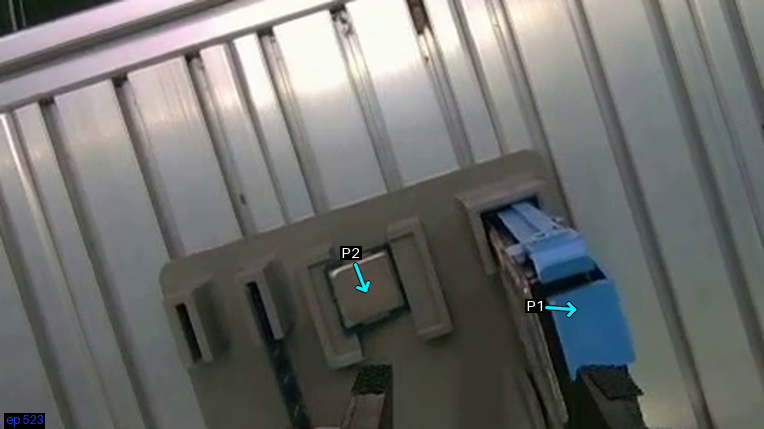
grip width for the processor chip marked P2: 0.033 m
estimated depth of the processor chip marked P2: 0.347 m
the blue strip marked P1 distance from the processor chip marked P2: 0.163 m
